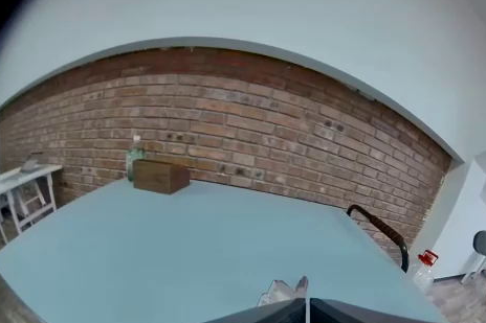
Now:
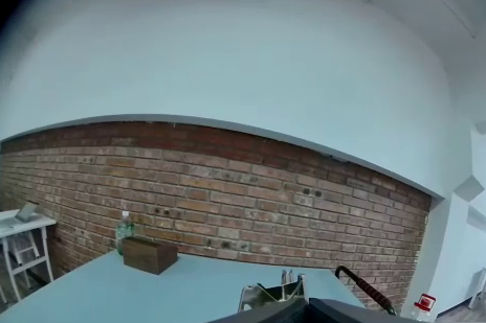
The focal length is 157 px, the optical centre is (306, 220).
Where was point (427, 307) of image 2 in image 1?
[430, 262]
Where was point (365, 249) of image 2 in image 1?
[378, 194]
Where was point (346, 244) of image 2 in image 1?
[361, 185]
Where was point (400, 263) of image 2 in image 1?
[409, 218]
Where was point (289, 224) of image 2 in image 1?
[307, 155]
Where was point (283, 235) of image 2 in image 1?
[299, 167]
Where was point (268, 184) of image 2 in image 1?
[289, 111]
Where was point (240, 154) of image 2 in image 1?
[261, 77]
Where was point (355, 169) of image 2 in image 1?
[381, 110]
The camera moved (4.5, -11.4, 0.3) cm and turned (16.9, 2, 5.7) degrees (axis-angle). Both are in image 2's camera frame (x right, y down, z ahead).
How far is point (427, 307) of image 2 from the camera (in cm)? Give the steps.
Same point in image 1: (430, 262)
Lens distortion: too large to triangulate
Depth ≈ 73.7 cm
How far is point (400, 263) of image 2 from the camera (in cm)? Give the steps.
Same point in image 1: (409, 218)
Lens distortion: too large to triangulate
Depth ≈ 113.1 cm
